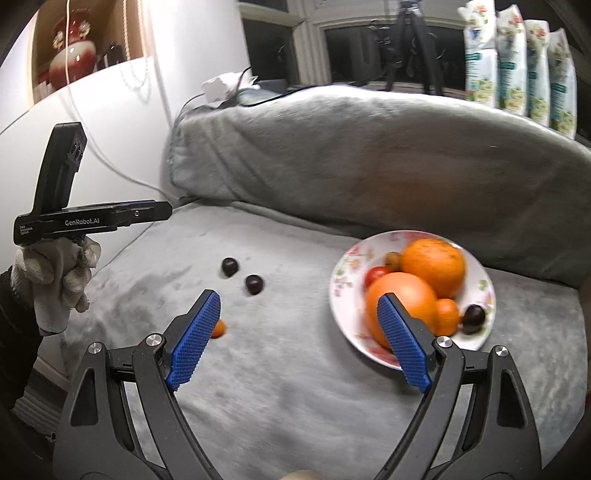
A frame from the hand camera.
What's the depth to the spot at pixel (376, 168) (m)?
Answer:
0.237
From the camera's point of view, which is nearer: the spot at pixel (203, 184) or the spot at pixel (255, 282)?
Answer:
spot at pixel (255, 282)
How far away does the spot at pixel (124, 165) sit from the point where this was shot (m)?
Answer:
0.365
The spot at pixel (185, 295) is how far from the camera (m)?
Answer:
0.273
What's the camera depth reading for the spot at pixel (453, 117) (m)?
Answer:
0.166
What is the distance between the camera and the spot at pixel (221, 406) (m)?
Answer:
0.151
